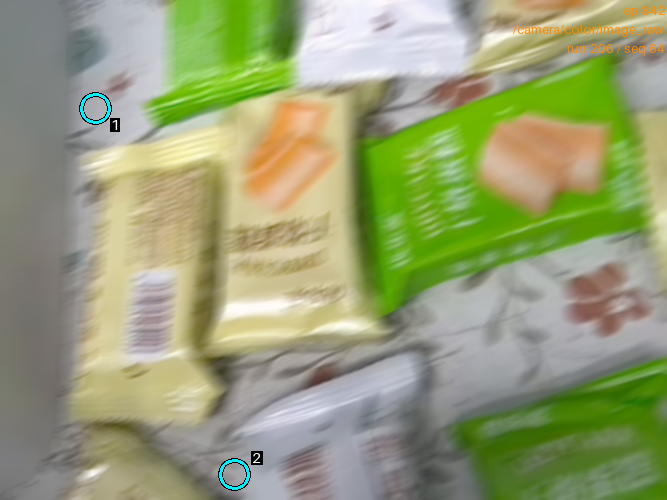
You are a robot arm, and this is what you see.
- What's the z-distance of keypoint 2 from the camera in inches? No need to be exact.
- 8 inches
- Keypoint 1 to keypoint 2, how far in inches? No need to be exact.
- 6 inches
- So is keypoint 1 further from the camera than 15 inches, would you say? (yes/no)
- no
